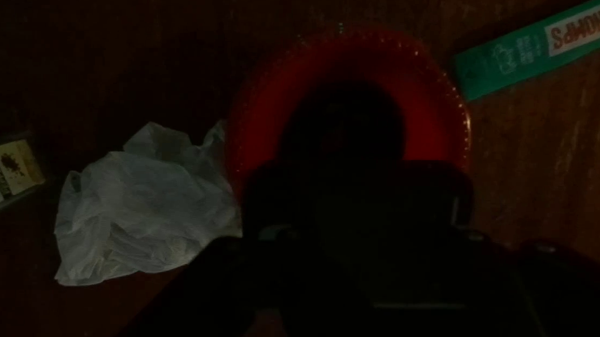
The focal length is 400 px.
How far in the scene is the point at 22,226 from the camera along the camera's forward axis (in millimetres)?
295

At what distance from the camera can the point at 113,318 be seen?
32.0cm

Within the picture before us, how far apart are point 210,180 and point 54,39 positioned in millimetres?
140

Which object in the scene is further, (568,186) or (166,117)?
(568,186)

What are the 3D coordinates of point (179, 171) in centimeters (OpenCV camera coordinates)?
(-8.6, 0.2, 27.7)

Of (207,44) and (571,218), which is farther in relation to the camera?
(571,218)

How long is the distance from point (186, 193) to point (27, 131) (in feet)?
0.390

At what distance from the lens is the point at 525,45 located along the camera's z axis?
0.264m

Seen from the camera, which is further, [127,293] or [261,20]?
[127,293]

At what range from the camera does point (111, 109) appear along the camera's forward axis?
27.6 cm

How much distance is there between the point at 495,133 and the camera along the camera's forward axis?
0.293m

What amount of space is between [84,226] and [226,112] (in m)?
0.135

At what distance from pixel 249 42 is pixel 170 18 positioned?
5.5 cm

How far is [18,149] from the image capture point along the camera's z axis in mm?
250

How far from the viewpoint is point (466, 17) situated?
0.886 feet

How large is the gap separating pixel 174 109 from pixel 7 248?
17.4 centimetres

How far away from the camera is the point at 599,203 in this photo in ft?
1.022

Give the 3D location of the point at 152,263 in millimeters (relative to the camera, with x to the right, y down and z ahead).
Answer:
(-112, 73, 297)

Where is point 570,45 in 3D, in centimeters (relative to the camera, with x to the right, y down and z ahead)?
(17.4, -8.0, 26.4)

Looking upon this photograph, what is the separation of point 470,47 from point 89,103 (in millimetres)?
265

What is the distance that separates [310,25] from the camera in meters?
0.267
